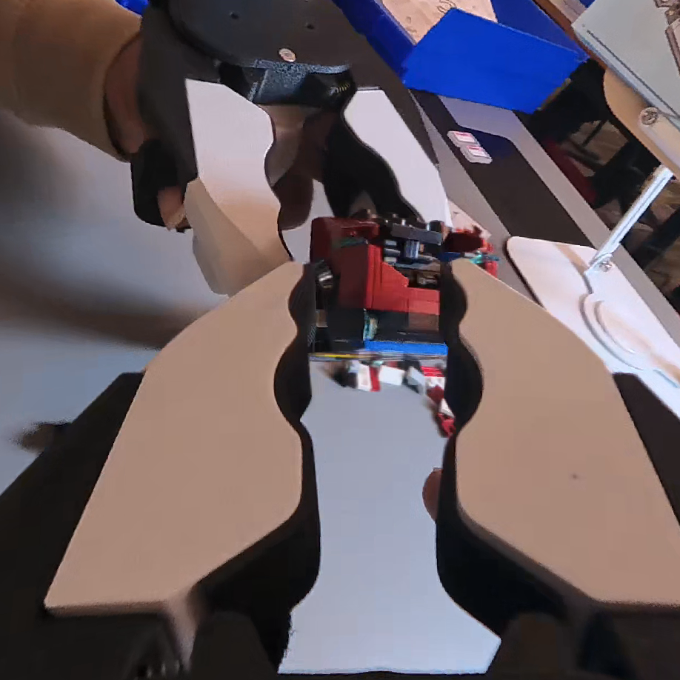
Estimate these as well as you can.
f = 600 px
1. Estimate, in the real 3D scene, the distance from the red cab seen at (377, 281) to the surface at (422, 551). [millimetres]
~193 mm
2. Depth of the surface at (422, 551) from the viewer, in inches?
~11.7 in
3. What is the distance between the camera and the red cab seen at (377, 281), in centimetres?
~14.7 cm
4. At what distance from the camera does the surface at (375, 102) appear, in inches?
~8.8 in
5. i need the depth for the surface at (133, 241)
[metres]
~0.339 m
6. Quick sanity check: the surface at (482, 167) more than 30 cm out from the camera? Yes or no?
Yes
